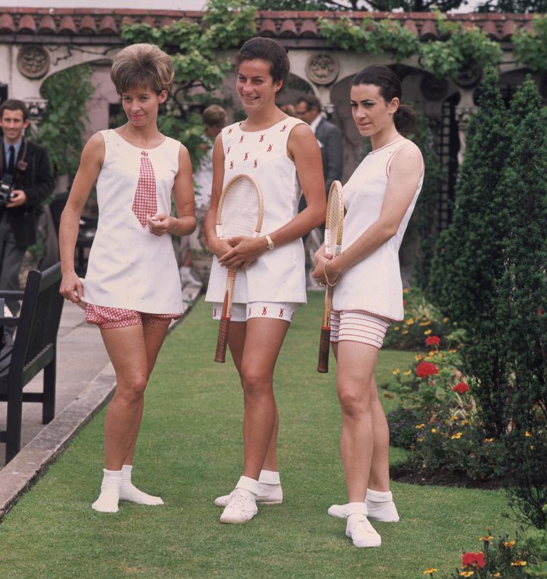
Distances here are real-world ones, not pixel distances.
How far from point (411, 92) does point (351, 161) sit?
5.08 ft

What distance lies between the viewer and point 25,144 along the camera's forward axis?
10145 mm

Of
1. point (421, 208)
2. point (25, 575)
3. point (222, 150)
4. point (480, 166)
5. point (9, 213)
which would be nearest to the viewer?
point (25, 575)

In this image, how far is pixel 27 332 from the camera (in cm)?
595

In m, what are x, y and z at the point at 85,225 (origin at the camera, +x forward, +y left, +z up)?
(18.78, 2.92, 1.00)

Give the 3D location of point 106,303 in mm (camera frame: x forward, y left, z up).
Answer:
(5157, 714, -62)

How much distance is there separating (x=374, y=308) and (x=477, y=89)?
43.3ft

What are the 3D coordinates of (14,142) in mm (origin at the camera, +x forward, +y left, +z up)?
(10013, 2147, 1221)

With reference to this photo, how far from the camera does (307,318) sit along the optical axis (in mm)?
13205

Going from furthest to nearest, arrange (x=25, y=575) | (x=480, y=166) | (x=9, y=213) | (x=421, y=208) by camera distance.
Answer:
(x=421, y=208) > (x=9, y=213) > (x=480, y=166) > (x=25, y=575)

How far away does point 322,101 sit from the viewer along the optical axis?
16691 mm

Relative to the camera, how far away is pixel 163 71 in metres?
5.15

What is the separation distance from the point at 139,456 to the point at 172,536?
1.61 meters

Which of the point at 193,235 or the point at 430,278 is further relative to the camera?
the point at 193,235

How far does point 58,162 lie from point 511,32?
7026 mm

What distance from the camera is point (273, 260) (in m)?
5.04

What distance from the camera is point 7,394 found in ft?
19.5

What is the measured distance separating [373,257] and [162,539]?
1403 mm

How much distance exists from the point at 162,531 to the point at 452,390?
254 cm

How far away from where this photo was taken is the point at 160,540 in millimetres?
4785

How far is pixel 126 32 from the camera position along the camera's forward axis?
52.1 feet

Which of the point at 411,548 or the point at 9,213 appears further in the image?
the point at 9,213

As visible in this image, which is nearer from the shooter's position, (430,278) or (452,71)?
(430,278)
